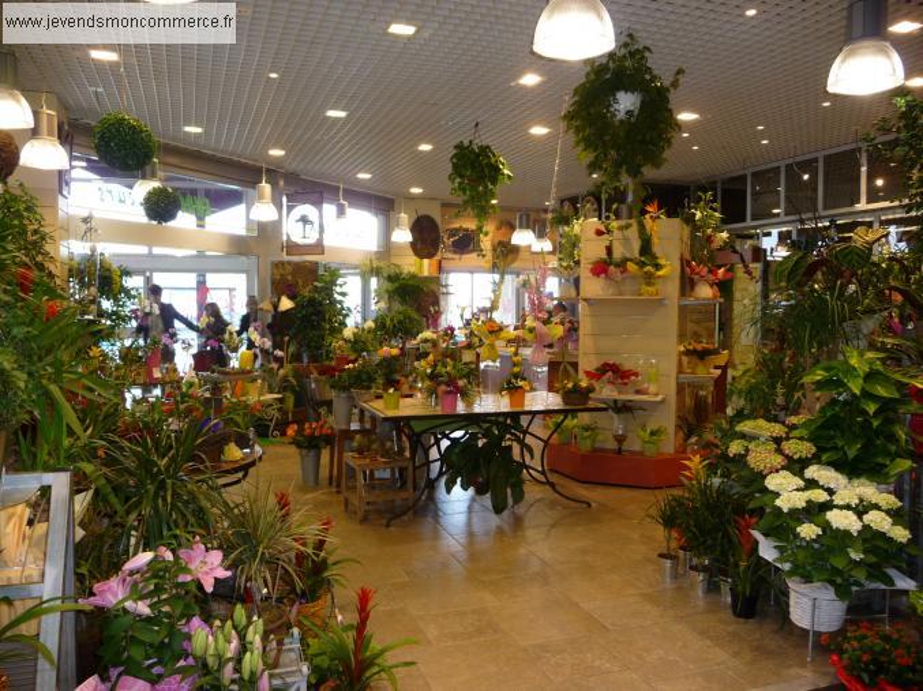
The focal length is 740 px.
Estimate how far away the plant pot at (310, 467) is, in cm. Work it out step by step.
Edges: (310, 448), (310, 487)
Physical size ≈ 33.6 cm
Size in the image = 487 - 448 = 39 px
Distance from the camera = focal length × physical size / size in the image = 740 × 33.6 / 39 = 637.5 cm
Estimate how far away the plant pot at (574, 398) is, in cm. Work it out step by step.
Edges: (561, 397), (590, 398)
Physical size ≈ 21.4 cm
Size in the image = √((590 - 561)² + (398 - 397)²) = 29 px
Distance from the camera = focal length × physical size / size in the image = 740 × 21.4 / 29 = 546.1 cm
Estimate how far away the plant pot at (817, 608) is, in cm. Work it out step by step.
Edges: (788, 605), (847, 605)
Physical size ≈ 25.8 cm
Size in the image = 847 - 788 = 59 px
Distance from the camera = focal length × physical size / size in the image = 740 × 25.8 / 59 = 323.6 cm
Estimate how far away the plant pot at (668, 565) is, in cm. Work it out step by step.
Edges: (667, 551), (669, 582)
Physical size ≈ 17.5 cm
Size in the image = √((669 - 667)² + (582 - 551)²) = 31 px
Distance from the camera = focal length × physical size / size in the image = 740 × 17.5 / 31 = 417.7 cm
